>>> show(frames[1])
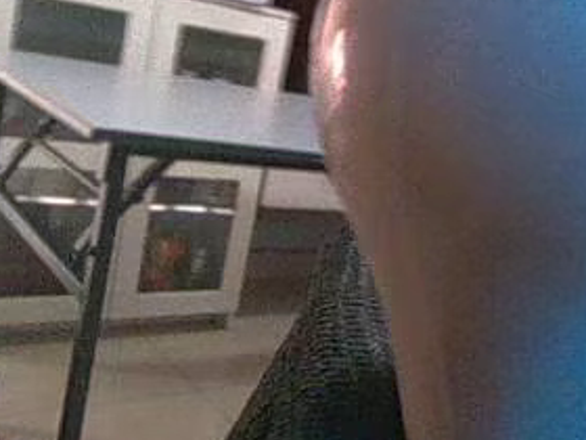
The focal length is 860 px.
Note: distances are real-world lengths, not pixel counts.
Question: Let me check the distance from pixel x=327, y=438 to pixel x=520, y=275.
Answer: 2.0 cm

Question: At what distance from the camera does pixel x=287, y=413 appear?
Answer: 6.7 cm

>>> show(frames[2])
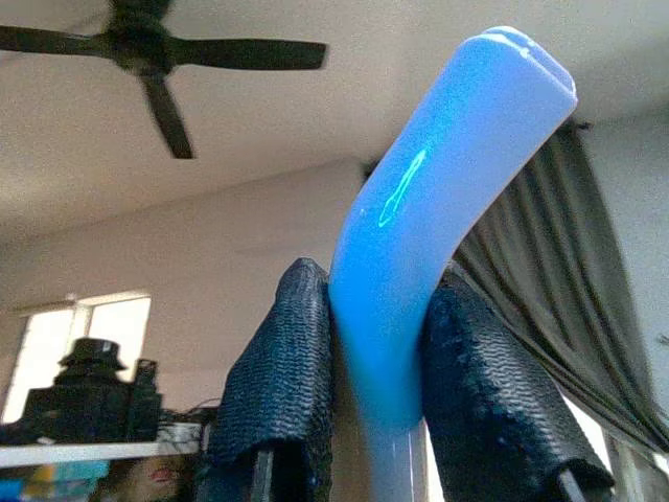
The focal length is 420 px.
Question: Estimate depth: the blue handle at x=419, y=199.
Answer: 7.5 cm

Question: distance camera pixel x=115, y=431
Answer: 90.2 cm

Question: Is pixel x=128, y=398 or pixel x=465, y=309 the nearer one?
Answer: pixel x=465, y=309

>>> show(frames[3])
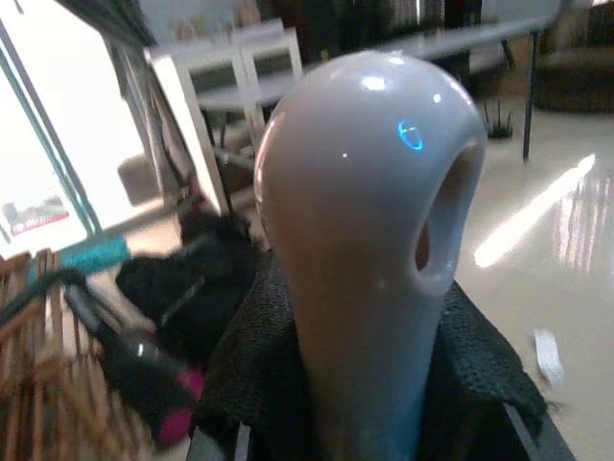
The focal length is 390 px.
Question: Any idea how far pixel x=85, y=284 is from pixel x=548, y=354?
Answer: 116.9 cm

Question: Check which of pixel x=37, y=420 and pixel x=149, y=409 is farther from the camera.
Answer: pixel x=149, y=409

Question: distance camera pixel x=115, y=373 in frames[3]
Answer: 88.8 cm

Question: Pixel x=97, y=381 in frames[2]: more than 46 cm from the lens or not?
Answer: yes

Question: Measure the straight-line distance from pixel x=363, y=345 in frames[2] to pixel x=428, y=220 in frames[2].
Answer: 2.5 cm

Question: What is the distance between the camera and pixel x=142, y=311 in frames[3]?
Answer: 98.6 cm

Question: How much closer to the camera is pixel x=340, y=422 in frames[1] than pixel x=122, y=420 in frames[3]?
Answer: 89.1 cm

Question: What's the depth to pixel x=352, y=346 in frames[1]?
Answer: 6.7 cm

